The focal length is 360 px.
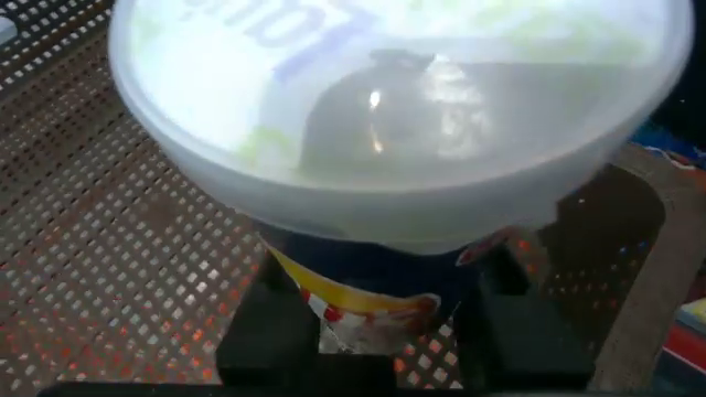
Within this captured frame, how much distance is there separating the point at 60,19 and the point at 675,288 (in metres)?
0.505

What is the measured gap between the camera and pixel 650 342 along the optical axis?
15.1cm

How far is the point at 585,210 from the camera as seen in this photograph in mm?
210

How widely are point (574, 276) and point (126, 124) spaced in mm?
371

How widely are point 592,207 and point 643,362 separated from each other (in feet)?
0.285

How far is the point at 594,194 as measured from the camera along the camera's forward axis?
203mm

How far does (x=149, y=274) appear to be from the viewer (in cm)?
26.8

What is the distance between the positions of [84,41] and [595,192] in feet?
1.512

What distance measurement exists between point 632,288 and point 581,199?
0.209 ft

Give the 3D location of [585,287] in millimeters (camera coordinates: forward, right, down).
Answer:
(196, 126, 45)

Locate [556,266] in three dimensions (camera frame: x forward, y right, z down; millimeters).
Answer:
(233, 131, 40)

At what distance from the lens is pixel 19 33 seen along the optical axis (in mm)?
335

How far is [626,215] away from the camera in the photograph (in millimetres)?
193

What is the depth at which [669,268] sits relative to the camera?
0.533ft

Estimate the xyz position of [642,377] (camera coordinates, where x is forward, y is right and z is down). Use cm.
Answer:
(14.6, 11.7, 7.0)

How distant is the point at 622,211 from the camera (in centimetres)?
19.4

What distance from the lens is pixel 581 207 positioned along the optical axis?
212 mm
